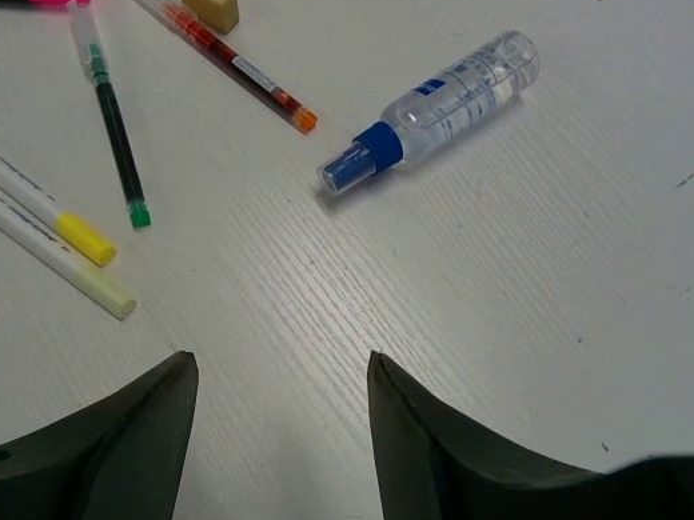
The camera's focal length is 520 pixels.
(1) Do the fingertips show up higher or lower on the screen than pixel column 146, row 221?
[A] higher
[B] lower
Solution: [B]
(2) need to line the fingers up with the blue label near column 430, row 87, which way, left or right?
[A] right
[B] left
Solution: [A]
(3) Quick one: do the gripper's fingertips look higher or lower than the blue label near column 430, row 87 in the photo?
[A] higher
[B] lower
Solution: [B]
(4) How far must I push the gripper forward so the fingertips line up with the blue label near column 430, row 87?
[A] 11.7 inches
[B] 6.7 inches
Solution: [B]
